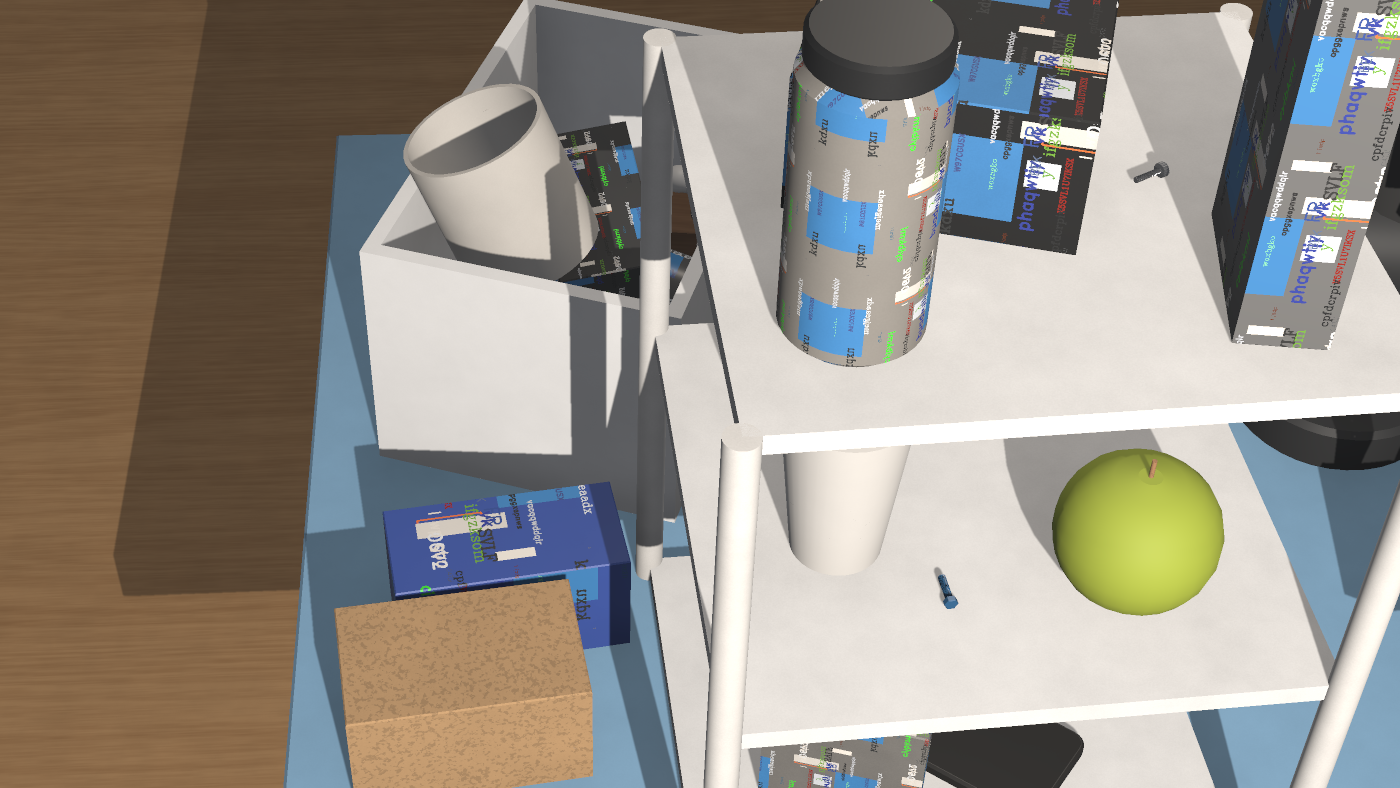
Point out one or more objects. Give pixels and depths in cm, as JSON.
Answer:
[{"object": "bolt", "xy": [947, 593], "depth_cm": 102.9}, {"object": "mug", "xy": [506, 193], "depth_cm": 126.7}]

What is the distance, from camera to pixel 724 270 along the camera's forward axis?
915 mm

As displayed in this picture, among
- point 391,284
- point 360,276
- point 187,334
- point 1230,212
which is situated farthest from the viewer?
point 187,334

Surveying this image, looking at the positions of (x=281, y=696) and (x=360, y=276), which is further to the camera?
(x=281, y=696)

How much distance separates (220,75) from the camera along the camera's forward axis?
309.8 cm

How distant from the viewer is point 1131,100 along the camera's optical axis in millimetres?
1020

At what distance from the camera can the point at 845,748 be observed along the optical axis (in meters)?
1.136

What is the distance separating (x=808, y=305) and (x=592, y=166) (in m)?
0.567

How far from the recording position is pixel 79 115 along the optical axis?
118.65 inches

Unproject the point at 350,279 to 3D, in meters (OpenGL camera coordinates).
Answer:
(-0.249, 0.082, -1.508)

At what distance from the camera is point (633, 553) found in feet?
4.332

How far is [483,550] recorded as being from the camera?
1.220 m

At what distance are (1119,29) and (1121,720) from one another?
1.325 feet

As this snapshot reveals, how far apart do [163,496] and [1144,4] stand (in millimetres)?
1734

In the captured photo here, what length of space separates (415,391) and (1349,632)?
0.605m

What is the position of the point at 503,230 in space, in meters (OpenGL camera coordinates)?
(-0.119, 0.099, -1.282)

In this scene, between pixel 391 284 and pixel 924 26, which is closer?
pixel 924 26

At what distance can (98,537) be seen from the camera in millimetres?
2413
